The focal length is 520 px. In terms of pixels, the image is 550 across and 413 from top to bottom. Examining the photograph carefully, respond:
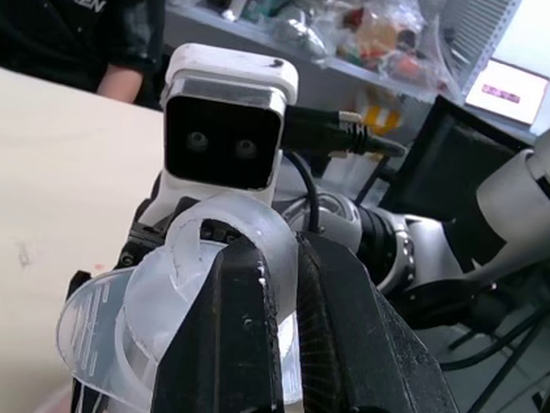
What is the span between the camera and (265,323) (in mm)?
67

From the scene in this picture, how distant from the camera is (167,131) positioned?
0.600 feet

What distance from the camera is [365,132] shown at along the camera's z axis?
0.21 metres

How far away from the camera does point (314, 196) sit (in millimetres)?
277

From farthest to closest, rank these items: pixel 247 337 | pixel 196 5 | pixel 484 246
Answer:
1. pixel 196 5
2. pixel 484 246
3. pixel 247 337

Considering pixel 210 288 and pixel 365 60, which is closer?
pixel 210 288

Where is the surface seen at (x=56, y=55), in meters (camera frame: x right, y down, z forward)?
(-0.403, -0.279, 0.920)

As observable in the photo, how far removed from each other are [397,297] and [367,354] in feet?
0.99

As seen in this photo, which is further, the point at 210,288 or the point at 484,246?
the point at 484,246

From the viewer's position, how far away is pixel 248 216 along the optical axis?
0.332 ft

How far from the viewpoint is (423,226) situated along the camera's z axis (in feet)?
1.21

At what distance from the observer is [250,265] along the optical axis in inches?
3.13

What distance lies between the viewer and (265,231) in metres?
0.10

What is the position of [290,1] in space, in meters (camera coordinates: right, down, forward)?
(0.043, -0.587, 1.493)

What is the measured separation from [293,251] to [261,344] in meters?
0.04

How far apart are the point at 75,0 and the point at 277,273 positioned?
0.95m

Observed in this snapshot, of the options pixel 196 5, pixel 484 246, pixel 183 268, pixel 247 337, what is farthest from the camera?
pixel 196 5

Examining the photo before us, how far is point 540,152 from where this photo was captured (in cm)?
33.2

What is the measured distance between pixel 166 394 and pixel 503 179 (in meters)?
0.33

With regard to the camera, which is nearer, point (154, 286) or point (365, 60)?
point (154, 286)

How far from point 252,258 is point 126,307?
52 millimetres

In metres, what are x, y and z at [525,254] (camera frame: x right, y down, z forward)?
(0.159, 0.031, 0.341)
